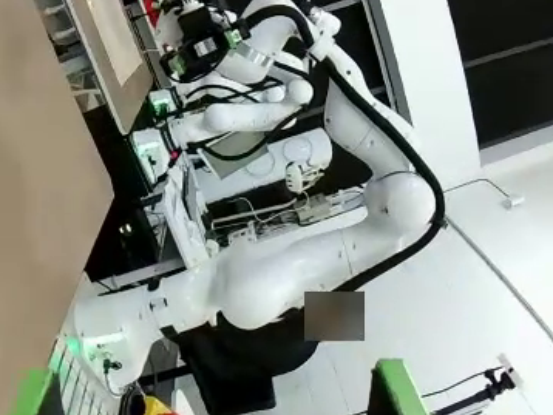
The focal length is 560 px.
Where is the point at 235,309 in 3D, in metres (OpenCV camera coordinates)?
(-0.069, 0.174, 0.945)

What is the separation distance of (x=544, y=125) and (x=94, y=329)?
17.498 ft

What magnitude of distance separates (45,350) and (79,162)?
0.444 metres

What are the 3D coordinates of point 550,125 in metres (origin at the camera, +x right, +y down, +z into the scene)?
(2.816, -0.839, 5.226)

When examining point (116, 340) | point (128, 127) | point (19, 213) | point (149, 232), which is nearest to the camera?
point (19, 213)

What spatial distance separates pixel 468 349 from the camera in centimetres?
328.3

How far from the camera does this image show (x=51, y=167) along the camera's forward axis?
0.816 meters

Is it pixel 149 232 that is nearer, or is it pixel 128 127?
pixel 128 127

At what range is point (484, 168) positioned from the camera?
5187 millimetres

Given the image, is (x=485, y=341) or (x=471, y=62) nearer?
(x=485, y=341)

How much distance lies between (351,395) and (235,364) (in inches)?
36.38

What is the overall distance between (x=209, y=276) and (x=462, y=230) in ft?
12.276

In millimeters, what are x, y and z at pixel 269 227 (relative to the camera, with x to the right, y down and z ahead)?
(-63, 188, 5274)

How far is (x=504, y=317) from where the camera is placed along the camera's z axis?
3.443 metres

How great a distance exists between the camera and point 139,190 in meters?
2.104

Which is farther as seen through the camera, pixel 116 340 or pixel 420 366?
pixel 420 366

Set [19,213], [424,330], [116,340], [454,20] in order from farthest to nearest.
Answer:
[454,20] → [424,330] → [116,340] → [19,213]

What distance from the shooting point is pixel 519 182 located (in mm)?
4818

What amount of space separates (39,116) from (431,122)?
4445 mm

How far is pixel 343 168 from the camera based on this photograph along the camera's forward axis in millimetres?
5099

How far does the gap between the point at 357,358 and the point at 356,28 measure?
277.8cm

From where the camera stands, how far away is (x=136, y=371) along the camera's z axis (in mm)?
1031

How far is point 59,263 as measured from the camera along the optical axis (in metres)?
0.730
